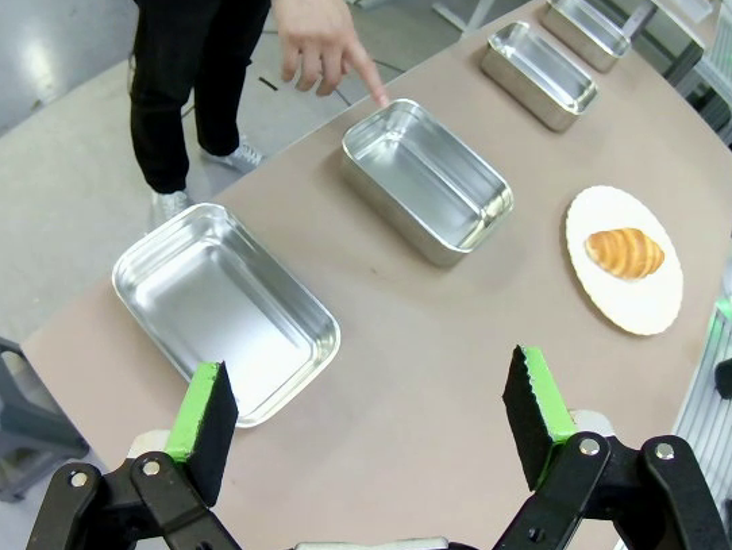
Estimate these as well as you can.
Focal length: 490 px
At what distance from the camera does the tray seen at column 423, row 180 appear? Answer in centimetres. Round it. Roughly 58 cm.
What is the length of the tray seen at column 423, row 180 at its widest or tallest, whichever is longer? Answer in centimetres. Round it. Roughly 19 cm.
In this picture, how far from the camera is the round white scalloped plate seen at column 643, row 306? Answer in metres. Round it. Roughly 0.56 m.
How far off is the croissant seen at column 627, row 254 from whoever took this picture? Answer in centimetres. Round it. Roughly 56 cm.
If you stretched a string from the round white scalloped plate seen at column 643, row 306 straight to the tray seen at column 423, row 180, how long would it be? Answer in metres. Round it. Roughly 0.35 m.
